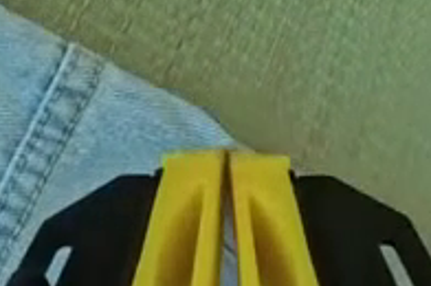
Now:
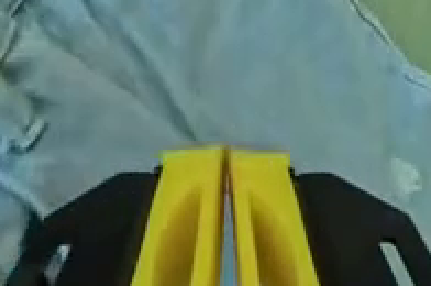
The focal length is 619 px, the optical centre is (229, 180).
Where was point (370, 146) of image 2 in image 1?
out of view
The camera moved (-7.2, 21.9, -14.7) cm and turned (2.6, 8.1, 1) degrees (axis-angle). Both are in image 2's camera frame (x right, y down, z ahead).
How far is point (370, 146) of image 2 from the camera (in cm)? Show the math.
In image 1: out of view, so can't triangulate
Depth by eye ≈ 50.6 cm
